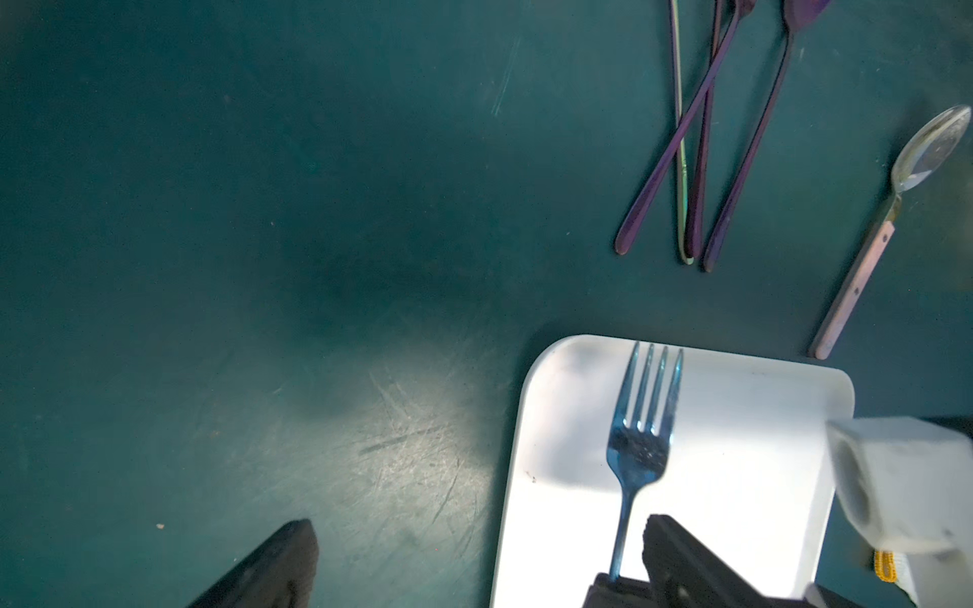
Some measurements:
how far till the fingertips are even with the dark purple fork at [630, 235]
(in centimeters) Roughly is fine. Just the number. 13
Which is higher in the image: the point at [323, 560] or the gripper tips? the gripper tips
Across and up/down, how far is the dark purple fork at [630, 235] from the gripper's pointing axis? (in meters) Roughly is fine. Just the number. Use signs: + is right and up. [+0.09, +0.04]
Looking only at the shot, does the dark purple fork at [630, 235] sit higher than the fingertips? yes
